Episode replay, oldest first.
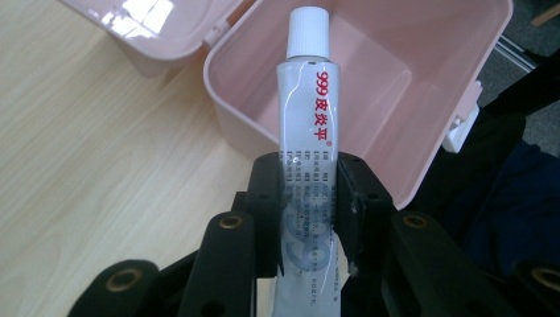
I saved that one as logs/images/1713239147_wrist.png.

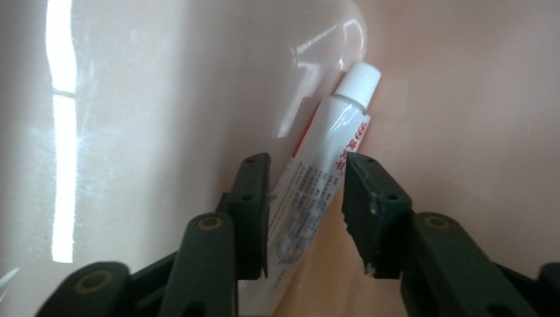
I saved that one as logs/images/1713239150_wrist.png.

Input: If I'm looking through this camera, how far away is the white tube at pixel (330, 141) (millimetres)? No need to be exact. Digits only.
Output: 119
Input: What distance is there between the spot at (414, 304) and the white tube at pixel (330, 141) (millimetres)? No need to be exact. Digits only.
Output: 68
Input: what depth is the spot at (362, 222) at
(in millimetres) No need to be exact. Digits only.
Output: 82
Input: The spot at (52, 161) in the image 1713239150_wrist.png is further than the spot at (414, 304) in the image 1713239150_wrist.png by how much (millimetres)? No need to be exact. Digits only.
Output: 33
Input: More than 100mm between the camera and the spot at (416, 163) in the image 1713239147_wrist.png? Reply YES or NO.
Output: YES
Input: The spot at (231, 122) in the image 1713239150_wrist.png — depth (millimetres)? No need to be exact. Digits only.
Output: 121
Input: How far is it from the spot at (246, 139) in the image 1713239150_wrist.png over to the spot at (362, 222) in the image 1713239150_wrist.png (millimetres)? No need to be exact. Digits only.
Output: 63
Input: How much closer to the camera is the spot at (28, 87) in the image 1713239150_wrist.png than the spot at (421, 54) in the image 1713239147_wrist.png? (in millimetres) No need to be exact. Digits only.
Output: 227
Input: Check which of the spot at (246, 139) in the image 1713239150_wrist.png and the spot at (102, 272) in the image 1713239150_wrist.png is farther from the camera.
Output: spot at (246, 139) in the image 1713239150_wrist.png
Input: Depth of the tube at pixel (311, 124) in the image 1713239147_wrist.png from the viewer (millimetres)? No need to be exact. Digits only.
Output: 97
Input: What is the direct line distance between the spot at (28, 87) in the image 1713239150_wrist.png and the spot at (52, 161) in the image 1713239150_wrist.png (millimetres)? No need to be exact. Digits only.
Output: 25
